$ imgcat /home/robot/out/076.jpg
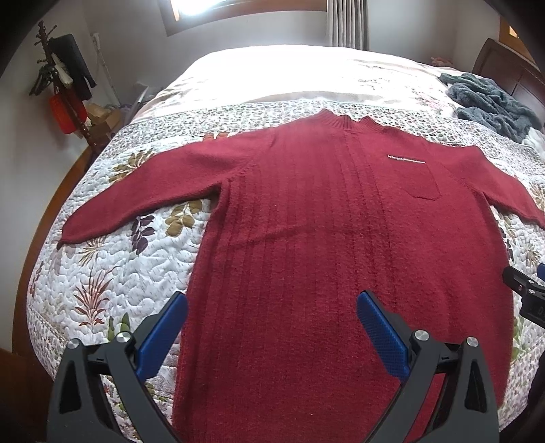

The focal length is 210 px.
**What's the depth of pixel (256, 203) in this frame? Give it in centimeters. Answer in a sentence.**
Pixel (256, 203) has a depth from the camera of 28 cm.

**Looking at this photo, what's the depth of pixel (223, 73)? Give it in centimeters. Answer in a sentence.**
The camera sees pixel (223, 73) at a depth of 70 cm.

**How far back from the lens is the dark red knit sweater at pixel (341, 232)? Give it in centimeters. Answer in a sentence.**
The camera is separated from the dark red knit sweater at pixel (341, 232) by 24 cm.

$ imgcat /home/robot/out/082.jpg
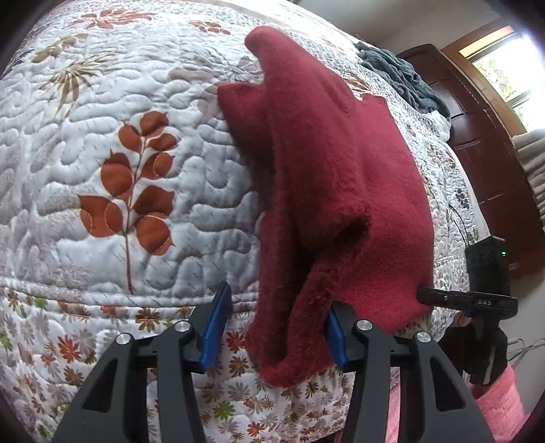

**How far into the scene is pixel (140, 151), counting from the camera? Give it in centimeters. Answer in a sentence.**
Pixel (140, 151) appears at a camera distance of 10 cm.

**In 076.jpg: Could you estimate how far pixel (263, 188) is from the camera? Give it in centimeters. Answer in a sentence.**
The estimated depth of pixel (263, 188) from the camera is 29 cm.

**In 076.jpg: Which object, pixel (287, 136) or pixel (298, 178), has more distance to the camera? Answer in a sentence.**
Of pixel (287, 136) and pixel (298, 178), the more remote from the camera is pixel (287, 136).

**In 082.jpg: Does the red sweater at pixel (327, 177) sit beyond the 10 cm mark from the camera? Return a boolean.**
False

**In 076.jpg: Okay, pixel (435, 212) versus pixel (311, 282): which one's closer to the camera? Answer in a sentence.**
In the depth comparison of pixel (435, 212) and pixel (311, 282), the closer one is pixel (311, 282).

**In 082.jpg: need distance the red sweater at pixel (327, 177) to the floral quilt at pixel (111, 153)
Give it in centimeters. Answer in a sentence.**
distance from the red sweater at pixel (327, 177) to the floral quilt at pixel (111, 153) is roughly 12 cm

